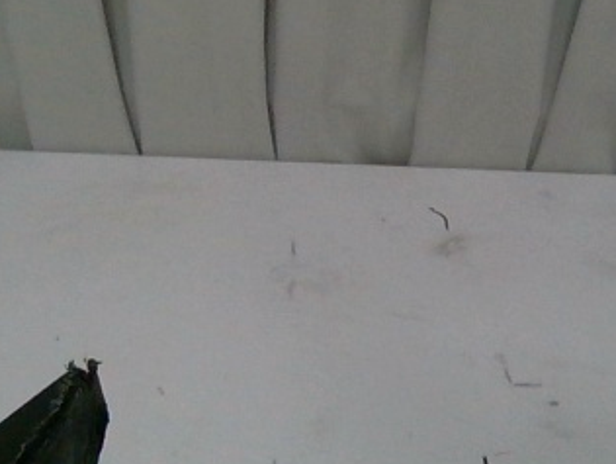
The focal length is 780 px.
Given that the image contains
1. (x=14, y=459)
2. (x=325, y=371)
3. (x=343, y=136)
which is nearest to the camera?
(x=14, y=459)

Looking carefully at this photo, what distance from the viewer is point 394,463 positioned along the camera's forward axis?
421 millimetres

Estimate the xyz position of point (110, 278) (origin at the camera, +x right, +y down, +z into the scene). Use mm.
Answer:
(-139, 33, 560)

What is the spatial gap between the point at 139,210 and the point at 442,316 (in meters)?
0.261

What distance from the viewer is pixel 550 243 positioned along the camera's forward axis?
60.6cm

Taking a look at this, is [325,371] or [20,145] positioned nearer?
[325,371]

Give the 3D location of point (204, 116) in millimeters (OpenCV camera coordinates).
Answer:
(-89, -101, 680)

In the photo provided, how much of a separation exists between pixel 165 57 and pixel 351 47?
0.153 meters

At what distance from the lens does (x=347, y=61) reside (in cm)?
63.9

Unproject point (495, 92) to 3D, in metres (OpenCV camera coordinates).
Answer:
(0.157, -0.116, 0.642)

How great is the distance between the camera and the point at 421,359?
0.492 metres

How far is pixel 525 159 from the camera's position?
0.689 metres

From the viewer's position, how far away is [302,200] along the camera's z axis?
65.3 centimetres

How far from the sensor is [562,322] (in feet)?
1.725

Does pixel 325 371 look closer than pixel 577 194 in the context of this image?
Yes

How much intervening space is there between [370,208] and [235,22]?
0.184 m

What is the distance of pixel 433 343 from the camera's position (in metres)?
0.505

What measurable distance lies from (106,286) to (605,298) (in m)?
0.352

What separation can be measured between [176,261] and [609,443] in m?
0.318

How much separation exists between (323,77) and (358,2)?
73 mm

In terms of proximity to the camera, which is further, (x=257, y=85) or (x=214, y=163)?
(x=214, y=163)

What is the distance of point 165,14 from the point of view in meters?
0.617

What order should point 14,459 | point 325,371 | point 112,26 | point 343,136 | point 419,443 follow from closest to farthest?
1. point 14,459
2. point 419,443
3. point 325,371
4. point 112,26
5. point 343,136
